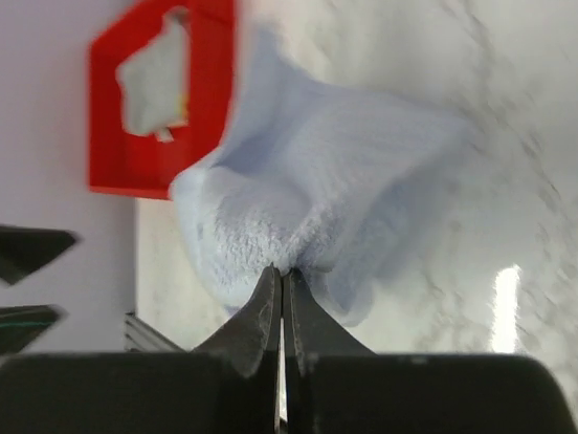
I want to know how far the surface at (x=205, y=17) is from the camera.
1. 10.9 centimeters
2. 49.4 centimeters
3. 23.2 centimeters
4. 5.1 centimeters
2. 49.4 centimeters
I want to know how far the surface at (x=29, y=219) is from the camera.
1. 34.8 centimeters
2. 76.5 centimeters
2. 76.5 centimeters
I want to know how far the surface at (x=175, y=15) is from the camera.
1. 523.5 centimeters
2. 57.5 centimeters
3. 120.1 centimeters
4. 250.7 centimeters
2. 57.5 centimeters
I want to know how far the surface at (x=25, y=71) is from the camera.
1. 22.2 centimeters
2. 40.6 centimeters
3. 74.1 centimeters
3. 74.1 centimeters
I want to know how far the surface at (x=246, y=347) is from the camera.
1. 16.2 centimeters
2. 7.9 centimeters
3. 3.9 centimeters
2. 7.9 centimeters
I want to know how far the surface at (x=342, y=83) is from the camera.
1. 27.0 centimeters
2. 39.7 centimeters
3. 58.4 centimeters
2. 39.7 centimeters
